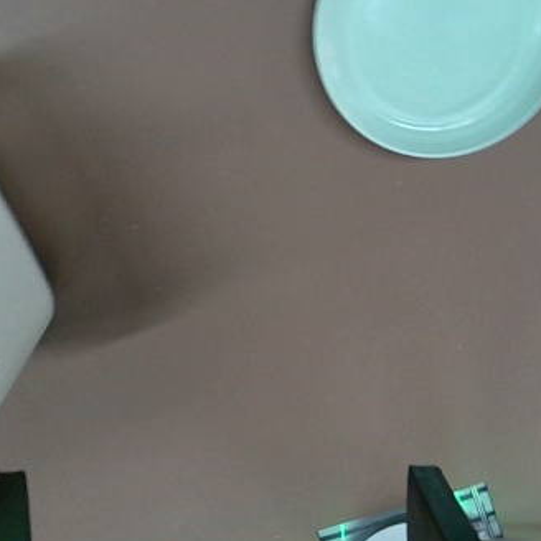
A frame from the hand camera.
| fingertip distance (the blue plate located at (x=446, y=23)) | 0.435 m |
